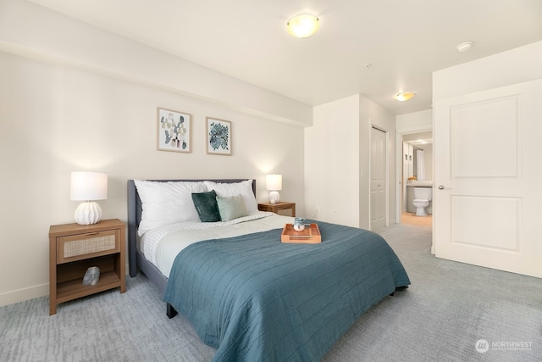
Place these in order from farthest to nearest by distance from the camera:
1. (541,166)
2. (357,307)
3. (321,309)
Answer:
(541,166), (357,307), (321,309)

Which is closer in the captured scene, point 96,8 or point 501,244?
point 96,8

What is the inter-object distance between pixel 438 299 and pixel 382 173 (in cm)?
323

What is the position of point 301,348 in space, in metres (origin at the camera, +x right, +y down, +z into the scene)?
(0.15, 0.85, 1.18)

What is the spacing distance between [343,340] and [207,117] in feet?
9.93

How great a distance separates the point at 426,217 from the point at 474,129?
423cm

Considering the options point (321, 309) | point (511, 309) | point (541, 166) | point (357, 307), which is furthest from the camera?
point (541, 166)

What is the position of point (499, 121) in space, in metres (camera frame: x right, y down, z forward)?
(2.65, -0.69, 2.70)

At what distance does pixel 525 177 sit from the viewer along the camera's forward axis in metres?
2.54

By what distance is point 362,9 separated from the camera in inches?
80.0

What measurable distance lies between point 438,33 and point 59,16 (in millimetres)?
3630

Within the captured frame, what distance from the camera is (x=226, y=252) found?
1.57 metres

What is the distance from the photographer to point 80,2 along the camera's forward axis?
77.8 inches

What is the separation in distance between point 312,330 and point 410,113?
538cm

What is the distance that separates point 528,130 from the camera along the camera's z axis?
254 cm

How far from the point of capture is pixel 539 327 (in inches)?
66.5

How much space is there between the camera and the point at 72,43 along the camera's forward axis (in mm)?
2150

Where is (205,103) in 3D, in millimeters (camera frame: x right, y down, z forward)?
(-944, -1108, 3340)

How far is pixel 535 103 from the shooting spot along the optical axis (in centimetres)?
248

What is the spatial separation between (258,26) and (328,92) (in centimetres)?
207

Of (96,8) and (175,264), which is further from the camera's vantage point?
(96,8)

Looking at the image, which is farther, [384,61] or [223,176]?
[223,176]

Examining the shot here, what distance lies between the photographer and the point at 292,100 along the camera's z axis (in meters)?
4.37
